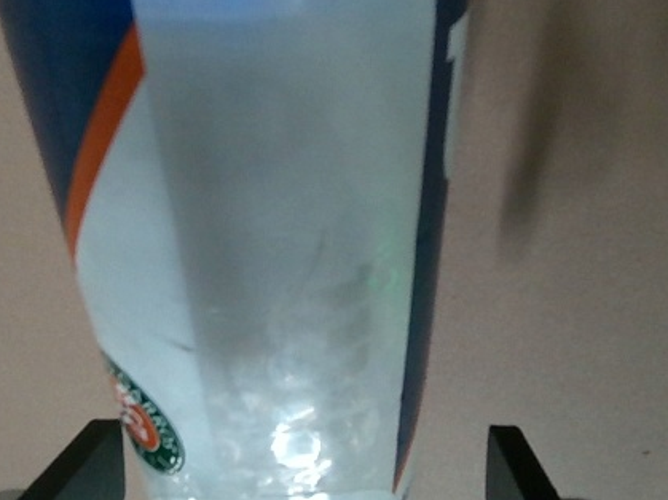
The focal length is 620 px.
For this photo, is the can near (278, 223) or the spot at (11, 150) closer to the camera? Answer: the can near (278, 223)
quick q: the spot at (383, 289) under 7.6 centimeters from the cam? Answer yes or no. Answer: no
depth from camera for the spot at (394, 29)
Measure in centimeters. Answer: 7.8 centimeters
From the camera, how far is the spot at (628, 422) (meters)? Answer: 0.217 meters
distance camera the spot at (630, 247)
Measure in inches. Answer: 6.7 inches
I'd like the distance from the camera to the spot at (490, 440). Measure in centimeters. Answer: 14.7 centimeters
